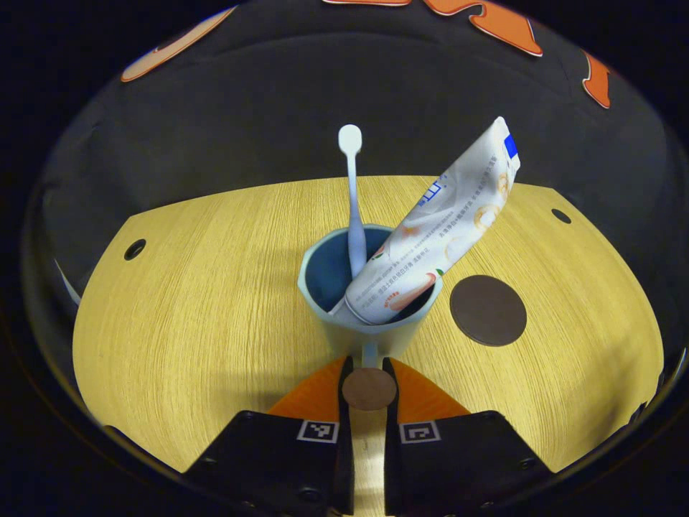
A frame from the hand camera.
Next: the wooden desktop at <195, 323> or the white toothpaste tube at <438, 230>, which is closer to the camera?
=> the white toothpaste tube
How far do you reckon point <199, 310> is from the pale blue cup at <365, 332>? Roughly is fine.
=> 242 millimetres
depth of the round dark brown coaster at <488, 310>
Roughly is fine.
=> 218 millimetres
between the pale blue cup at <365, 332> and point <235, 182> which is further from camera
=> point <235, 182>
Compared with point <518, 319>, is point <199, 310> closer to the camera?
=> no
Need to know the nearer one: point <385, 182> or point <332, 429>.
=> point <332, 429>
